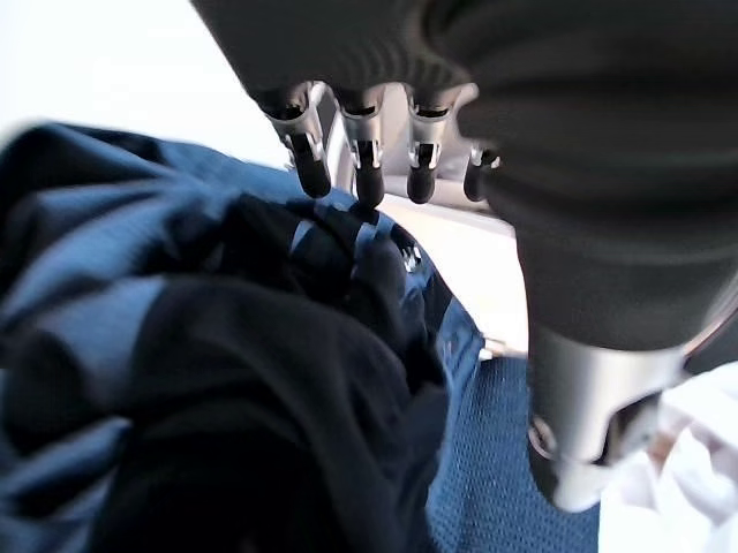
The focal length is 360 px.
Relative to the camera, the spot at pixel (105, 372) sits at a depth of 92 mm.
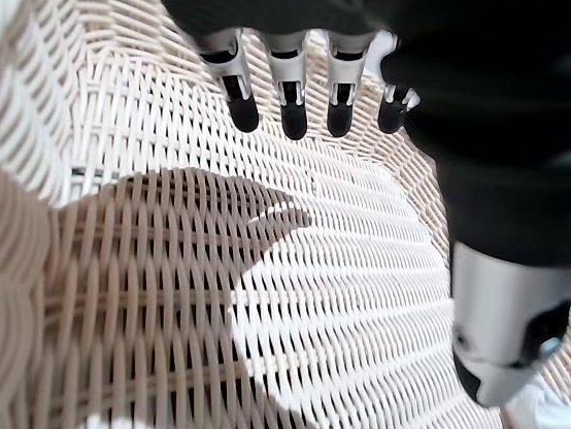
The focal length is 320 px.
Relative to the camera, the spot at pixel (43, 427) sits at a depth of 79 mm.
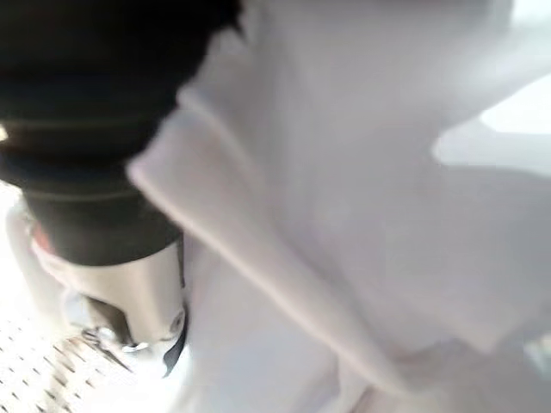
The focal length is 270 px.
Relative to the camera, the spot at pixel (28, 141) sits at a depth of 101 mm.
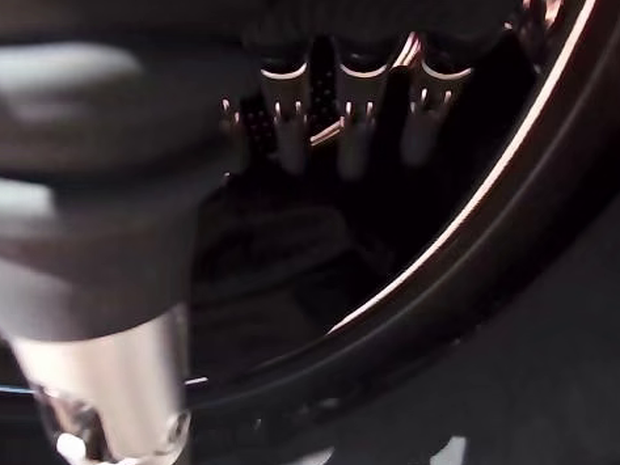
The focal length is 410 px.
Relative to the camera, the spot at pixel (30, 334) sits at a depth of 61 mm.
